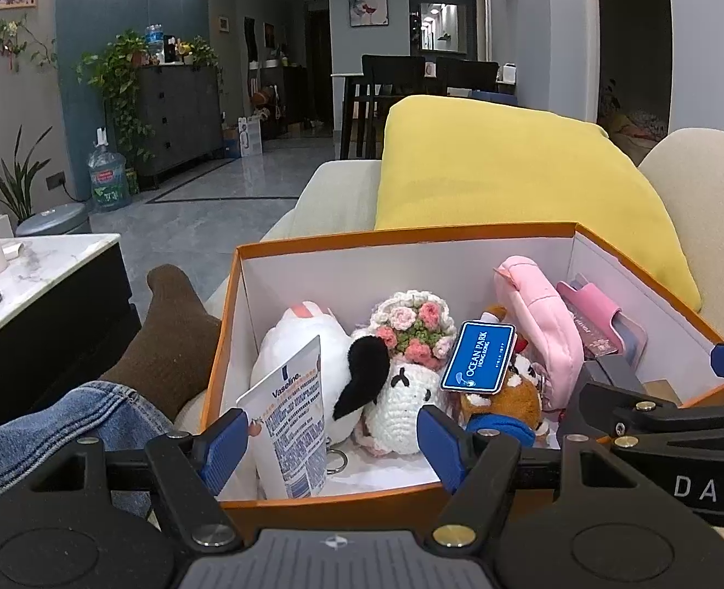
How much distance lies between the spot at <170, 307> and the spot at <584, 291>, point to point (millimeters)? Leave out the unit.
365
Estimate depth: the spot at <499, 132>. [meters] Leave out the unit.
0.494
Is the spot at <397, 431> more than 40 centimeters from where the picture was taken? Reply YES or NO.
NO.
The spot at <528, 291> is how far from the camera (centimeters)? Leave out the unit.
26.4
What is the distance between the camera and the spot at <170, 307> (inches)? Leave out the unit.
14.1
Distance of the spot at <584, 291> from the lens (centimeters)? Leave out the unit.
27.6
